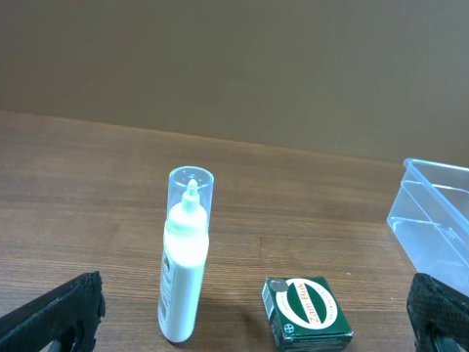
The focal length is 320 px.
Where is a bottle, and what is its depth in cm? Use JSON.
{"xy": [191, 187], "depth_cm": 19.5}
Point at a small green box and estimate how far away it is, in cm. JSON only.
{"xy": [310, 327], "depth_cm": 26.0}
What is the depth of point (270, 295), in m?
0.287
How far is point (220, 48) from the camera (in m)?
0.534
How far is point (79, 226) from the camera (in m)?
0.344
